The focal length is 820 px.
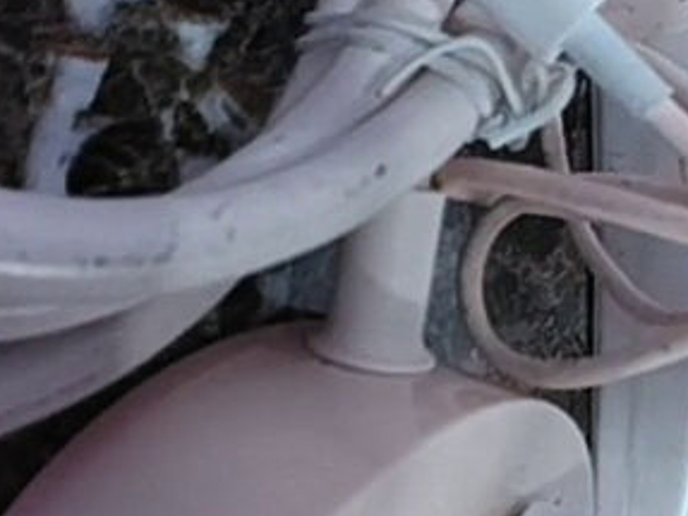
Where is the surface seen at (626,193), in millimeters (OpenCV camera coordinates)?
(28, -7, 77)

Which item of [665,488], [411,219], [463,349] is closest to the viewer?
[411,219]

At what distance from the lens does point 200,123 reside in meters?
0.076

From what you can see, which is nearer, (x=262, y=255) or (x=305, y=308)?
(x=262, y=255)

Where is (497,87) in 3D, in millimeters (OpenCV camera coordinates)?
(14, -16, 74)

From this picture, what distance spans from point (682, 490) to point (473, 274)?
105mm

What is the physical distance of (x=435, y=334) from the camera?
115 millimetres

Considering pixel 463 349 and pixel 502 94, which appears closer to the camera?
pixel 502 94

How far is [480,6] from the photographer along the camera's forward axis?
0.231 ft

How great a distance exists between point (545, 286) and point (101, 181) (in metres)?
0.100

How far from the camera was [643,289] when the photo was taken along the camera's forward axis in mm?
157

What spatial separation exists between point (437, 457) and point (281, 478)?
1.5cm

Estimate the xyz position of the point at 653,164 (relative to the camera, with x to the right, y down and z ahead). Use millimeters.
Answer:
(54, -17, 137)

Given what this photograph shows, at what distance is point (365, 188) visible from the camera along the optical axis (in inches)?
2.50

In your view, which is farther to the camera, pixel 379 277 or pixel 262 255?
pixel 379 277

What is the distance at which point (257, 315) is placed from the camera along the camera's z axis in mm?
88

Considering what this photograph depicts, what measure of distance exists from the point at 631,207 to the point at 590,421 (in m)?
0.118

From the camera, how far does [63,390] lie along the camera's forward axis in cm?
6.4

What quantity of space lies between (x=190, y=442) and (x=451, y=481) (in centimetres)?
2.5

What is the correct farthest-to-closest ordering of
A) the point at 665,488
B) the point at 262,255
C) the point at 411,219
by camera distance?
1. the point at 665,488
2. the point at 411,219
3. the point at 262,255

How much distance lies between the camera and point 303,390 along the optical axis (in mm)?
75

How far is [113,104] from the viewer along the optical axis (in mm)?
68
